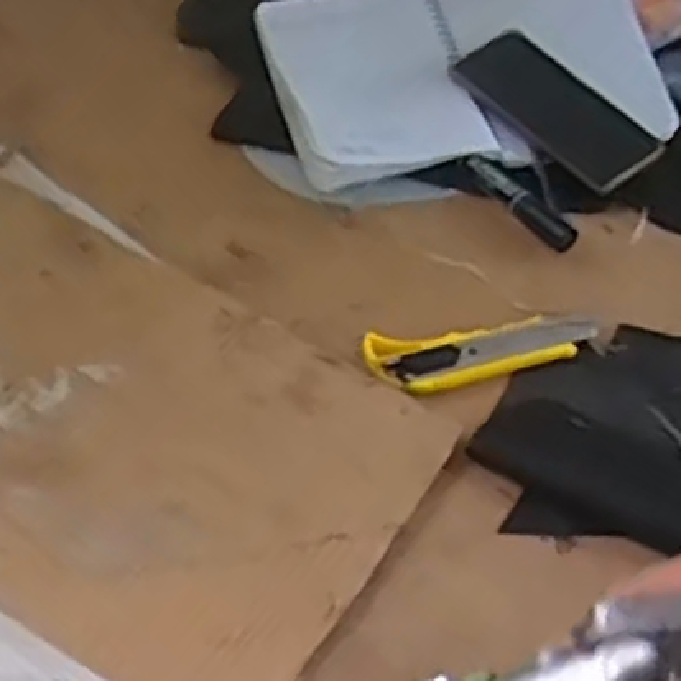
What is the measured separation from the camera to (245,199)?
0.851 meters

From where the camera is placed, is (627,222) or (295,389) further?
(627,222)

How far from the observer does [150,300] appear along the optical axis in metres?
0.773

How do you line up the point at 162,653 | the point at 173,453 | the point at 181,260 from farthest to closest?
the point at 181,260 → the point at 173,453 → the point at 162,653

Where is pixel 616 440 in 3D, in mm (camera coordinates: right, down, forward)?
(167, 60, 737)

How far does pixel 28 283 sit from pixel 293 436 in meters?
0.215

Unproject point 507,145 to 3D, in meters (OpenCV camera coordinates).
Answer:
(0.121, -0.142, 0.872)

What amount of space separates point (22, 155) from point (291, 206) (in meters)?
0.212

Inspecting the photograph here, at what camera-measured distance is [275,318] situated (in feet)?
2.608

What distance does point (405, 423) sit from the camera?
72.8 centimetres

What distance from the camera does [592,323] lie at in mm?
787

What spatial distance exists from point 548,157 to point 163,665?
45.7cm

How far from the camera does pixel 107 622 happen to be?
652mm

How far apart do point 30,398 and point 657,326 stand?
41.0 cm

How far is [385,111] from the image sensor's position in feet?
2.959

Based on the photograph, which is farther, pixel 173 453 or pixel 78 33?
pixel 78 33

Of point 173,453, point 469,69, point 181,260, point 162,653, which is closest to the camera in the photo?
point 162,653

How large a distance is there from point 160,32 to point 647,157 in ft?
1.294

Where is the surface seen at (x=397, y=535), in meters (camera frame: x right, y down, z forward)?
(0.032, 0.112, 0.693)

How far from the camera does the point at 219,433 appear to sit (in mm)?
720

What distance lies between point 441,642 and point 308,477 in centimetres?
12.0

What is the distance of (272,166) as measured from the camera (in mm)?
870

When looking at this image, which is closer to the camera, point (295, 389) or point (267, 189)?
point (295, 389)
